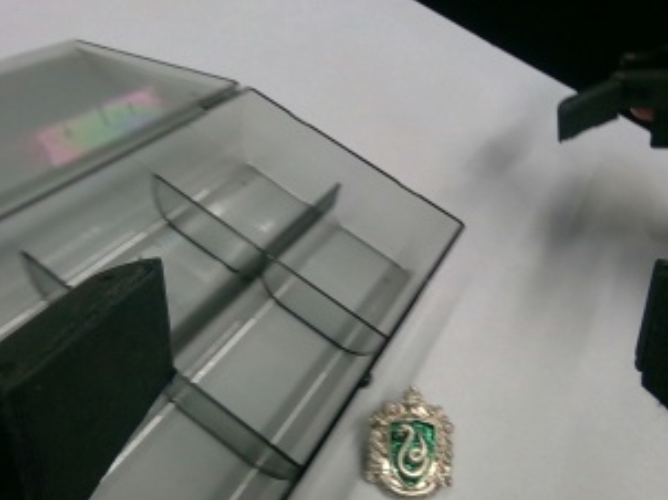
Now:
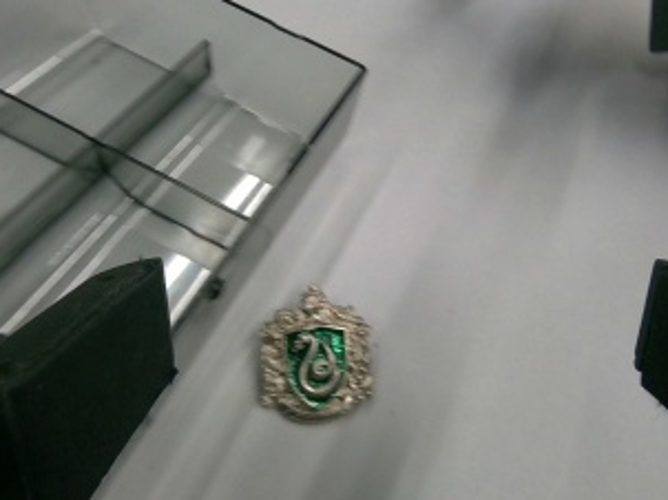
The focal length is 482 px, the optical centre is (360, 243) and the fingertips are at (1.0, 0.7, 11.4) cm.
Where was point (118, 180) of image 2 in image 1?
[267, 284]
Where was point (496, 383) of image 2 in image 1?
[547, 488]
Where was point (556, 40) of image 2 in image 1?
[585, 205]
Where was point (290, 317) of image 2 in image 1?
[395, 409]
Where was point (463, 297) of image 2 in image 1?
[519, 410]
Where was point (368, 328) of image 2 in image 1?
[452, 427]
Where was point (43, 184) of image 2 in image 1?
[211, 280]
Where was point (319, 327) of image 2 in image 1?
[416, 420]
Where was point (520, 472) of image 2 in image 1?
out of view
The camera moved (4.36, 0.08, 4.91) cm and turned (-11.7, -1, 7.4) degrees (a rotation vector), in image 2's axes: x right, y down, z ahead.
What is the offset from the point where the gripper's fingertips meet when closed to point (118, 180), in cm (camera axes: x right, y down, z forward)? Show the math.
Same point in image 1: (267, 284)
Lens distortion: small
Corrected for the turn = (267, 284) rotated by (11.7, 1, -7.4) degrees = (275, 197)
Shift in x = 275 - 118 = 157 px
Pixels from centre = 275 - 360 = -85 px
Depth = (focal length * move right - pixels from centre * move ahead) / shift = (482 * 4.36 - (-85) * 4.91) / 157 = (2101.52 - (-417.35)) / 157 = 2518.87 / 157 = 16.0 cm
Right of the camera = (x - centre x) * depth / focal length = (118 - 360) * 16.0 / 482 = -8.0 cm
Down from the camera = (y - centre y) * depth / focal length = (180 - 243) * 16.0 / 482 = -2.1 cm
Offset = (right, down, depth) - fingertips = (-8.0, -2.1, 16.0) - (1.0, 0.7, 11.4) = (-9.0, -2.8, 4.6) cm
Between the fingers? no
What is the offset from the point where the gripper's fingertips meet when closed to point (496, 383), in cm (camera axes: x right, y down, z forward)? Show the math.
Same point in image 1: (547, 488)
Lens distortion: small
Corrected for the turn = (547, 488) rotated by (11.7, 1, -7.4) degrees = (565, 352)
Shift in x = 565 - 496 = 69 px
Pixels from centre = 565 - 360 = 205 px
Depth = (focal length * move right - pixels from centre * move ahead) / shift = (482 * 4.36 - 205 * 4.91) / 69 = (2101.52 - 1006.55) / 69 = 1094.97 / 69 = 15.9 cm
Right of the camera = (x - centre x) * depth / focal length = (496 - 360) * 15.9 / 482 = 4.5 cm
Down from the camera = (y - centre y) * depth / focal length = (383 - 243) * 15.9 / 482 = 4.6 cm
Offset = (right, down, depth) - fingertips = (4.5, 4.6, 15.9) - (1.0, 0.7, 11.4) = (3.5, 3.9, 4.5) cm
Between the fingers? no
